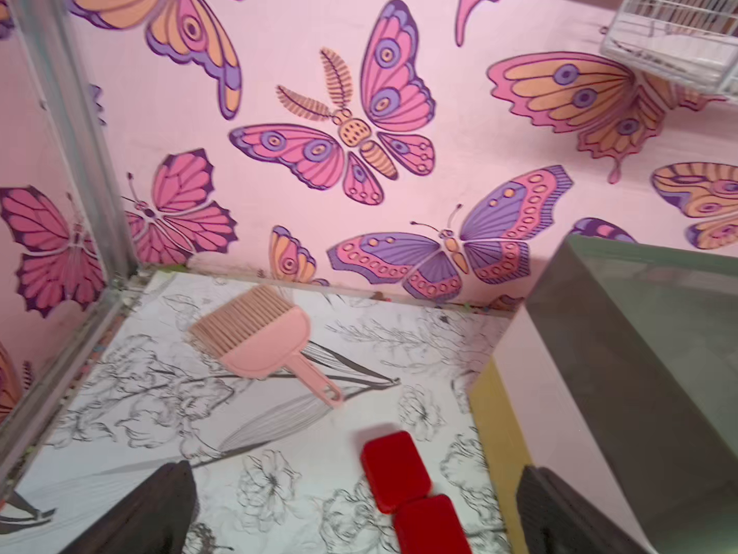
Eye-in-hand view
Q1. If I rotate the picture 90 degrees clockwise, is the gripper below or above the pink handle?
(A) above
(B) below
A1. (B) below

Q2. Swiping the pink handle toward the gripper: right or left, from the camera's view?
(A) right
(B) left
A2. (A) right

